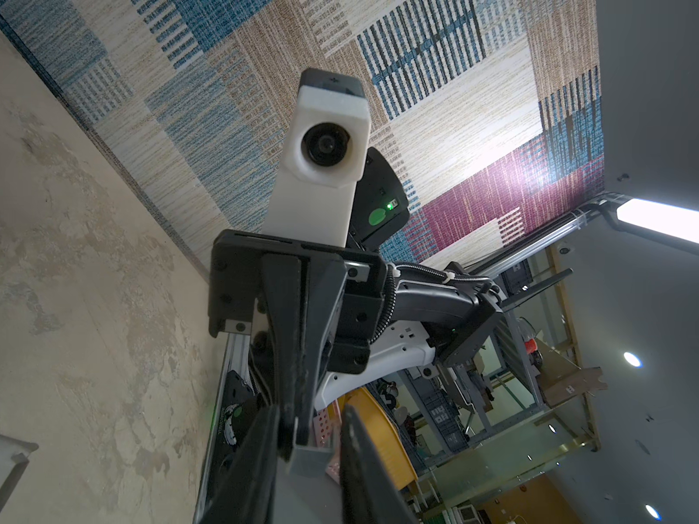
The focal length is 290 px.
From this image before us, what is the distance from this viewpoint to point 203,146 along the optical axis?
55.2 centimetres

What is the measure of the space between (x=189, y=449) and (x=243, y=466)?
0.388 metres

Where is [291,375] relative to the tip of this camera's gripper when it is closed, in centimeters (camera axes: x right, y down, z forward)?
(-0.7, -0.9, 1.2)

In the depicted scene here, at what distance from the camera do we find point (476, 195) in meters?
0.731

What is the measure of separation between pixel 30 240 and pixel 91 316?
10.0 centimetres

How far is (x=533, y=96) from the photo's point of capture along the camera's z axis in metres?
0.662

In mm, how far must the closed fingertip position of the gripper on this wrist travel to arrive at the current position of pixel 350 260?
99

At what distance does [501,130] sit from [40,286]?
2.689ft

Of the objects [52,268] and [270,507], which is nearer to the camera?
[270,507]

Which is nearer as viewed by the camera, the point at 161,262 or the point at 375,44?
the point at 161,262

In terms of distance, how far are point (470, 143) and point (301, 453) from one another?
70.6 centimetres

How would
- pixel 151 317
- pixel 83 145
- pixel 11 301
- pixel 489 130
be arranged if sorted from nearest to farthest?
1. pixel 11 301
2. pixel 151 317
3. pixel 83 145
4. pixel 489 130

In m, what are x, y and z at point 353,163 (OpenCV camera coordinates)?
(0.001, -0.042, 0.133)

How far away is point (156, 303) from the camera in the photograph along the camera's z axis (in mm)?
422

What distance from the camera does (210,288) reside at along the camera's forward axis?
0.155m

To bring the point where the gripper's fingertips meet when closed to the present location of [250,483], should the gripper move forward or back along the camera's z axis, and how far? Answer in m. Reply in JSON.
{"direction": "back", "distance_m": 0.033}

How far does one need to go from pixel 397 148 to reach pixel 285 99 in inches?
9.89

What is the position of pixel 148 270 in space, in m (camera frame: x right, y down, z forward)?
(-0.331, 0.013, 0.440)

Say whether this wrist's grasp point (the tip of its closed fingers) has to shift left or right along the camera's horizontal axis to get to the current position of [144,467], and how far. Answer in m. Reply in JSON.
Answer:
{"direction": "left", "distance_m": 0.204}

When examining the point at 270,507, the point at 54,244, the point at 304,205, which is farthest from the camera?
the point at 54,244

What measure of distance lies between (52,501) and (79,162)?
0.423 metres

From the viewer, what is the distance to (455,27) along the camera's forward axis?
572 mm

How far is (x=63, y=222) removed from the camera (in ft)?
1.062

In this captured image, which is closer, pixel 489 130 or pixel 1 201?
pixel 1 201

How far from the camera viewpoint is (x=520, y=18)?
591 millimetres

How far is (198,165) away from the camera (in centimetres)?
56.3

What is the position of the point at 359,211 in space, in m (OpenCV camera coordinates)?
(0.006, -0.038, 0.231)
